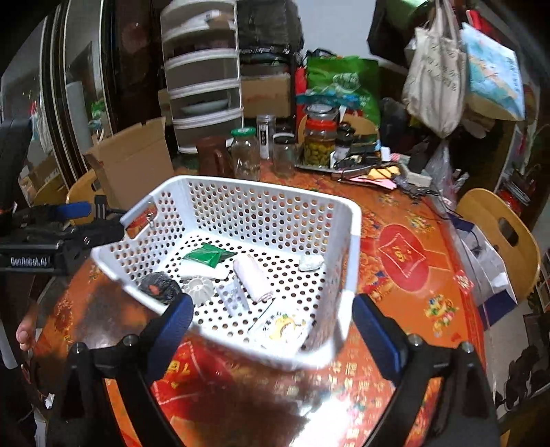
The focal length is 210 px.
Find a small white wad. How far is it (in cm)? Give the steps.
Pixel: (310, 263)
Endpoints: (299, 263), (323, 263)
Size in pixels = 323 - 299 = 24 px
Physical size ≈ 3.8 cm
Distance from the camera = focal length · physical size / size in pixels = 210 · 3.8 / 24 = 33.2 cm
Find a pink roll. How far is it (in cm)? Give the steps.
Pixel: (253, 279)
Endpoints: (237, 254), (267, 300)
Size in pixels = √((267 - 237)² + (300 - 254)²) = 55 px
Physical size ≈ 8.1 cm
Distance from the camera = focal length · physical size / size in pixels = 210 · 8.1 / 55 = 30.9 cm
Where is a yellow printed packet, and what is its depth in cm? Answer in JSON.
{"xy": [280, 325], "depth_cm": 25.5}
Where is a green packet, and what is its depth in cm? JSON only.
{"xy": [205, 256], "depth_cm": 30.9}
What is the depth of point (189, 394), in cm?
19.5
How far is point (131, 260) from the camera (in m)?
0.270
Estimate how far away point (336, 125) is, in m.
0.539
